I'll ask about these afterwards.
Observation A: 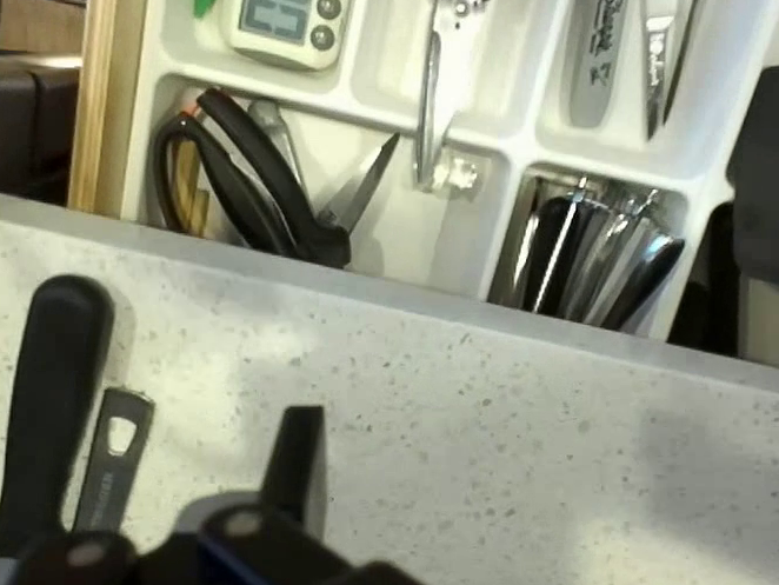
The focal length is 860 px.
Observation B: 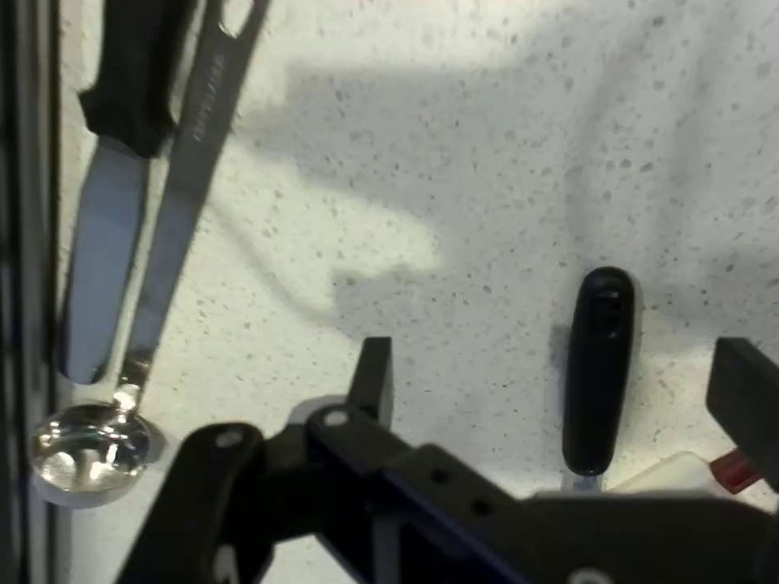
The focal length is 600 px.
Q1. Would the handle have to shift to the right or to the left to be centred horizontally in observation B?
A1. left

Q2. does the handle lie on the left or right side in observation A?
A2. left

